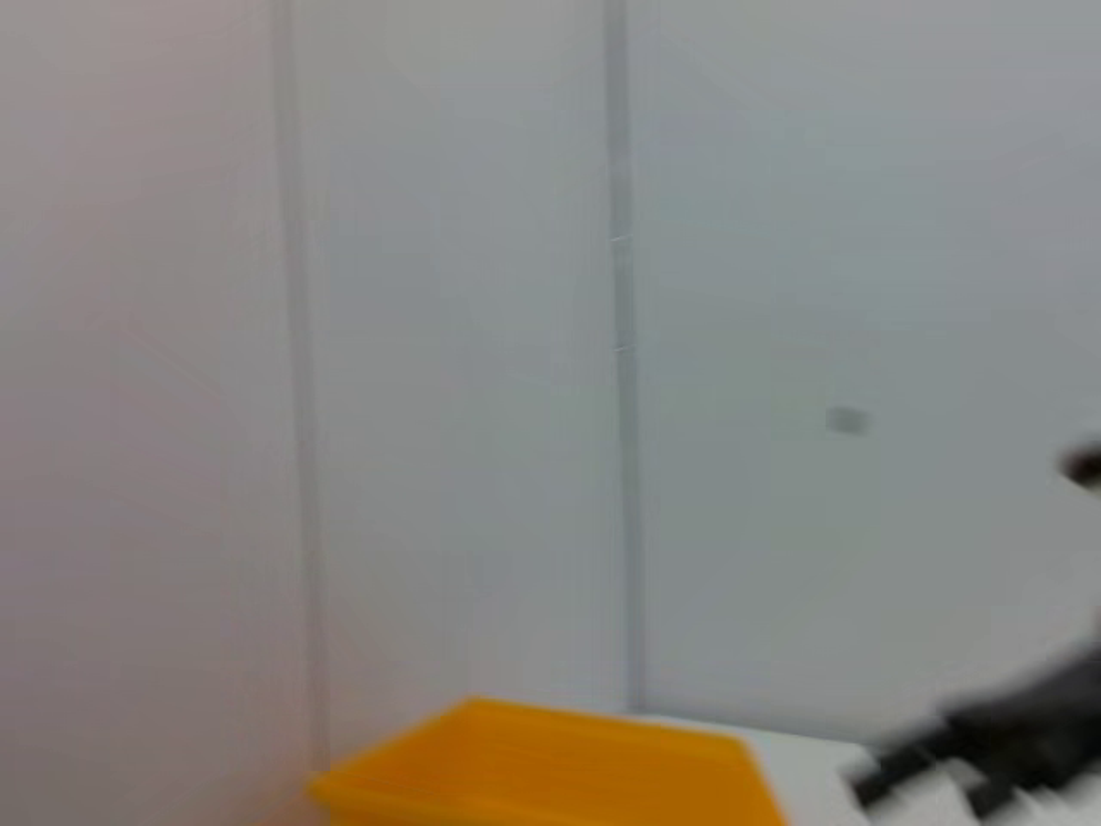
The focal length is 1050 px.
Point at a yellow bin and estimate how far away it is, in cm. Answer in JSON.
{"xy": [491, 764], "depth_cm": 63.4}
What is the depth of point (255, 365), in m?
0.58
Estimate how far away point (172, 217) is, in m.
0.53
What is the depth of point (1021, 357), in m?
0.80
